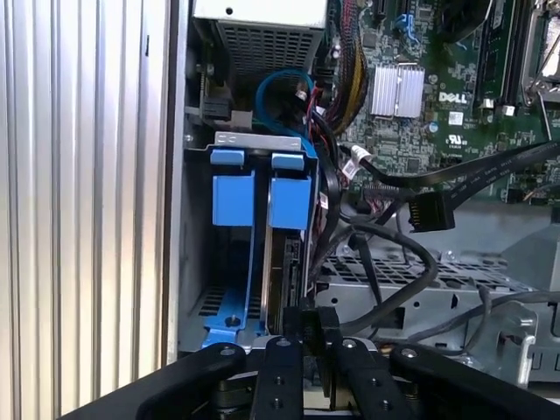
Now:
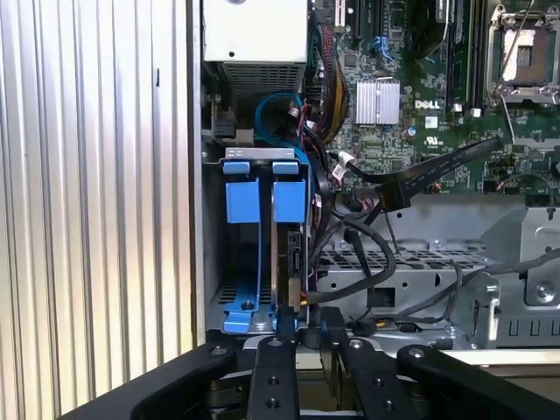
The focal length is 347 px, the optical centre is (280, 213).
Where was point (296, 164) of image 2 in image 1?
[301, 158]
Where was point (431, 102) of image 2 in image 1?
[458, 96]
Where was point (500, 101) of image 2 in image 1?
[536, 100]
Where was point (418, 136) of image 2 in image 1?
[440, 133]
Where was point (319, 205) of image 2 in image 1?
[325, 206]
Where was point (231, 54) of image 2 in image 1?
[228, 11]
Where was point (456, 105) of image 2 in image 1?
[487, 100]
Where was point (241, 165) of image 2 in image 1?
[234, 155]
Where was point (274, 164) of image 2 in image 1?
[274, 155]
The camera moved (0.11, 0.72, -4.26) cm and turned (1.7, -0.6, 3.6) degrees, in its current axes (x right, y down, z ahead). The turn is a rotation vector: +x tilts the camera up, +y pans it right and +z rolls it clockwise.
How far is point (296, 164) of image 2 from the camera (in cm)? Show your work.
In image 1: (301, 158)
Lens distortion: small
Corrected for the turn = (301, 158) rotated by (-1.7, 0.6, -3.6) degrees = (301, 167)
Shift in x = 301 - 296 = 5 px, too small to triangulate
Depth ~ 21.6 cm
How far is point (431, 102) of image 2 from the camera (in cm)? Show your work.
In image 1: (458, 96)
Lens distortion: small
Corrected for the turn = (458, 96) rotated by (-1.7, 0.6, -3.6) degrees = (453, 96)
Shift in x = 453 - 431 = 22 px
Pixels from centre = 453 - 280 = 173 px
Depth = (focal length * move right - pixels from centre * move ahead) / shift = (347 * 0.11 - 173 * (-4.26)) / 22 = (38.17 - (-736.98)) / 22 = 775.15 / 22 = 35.2 cm
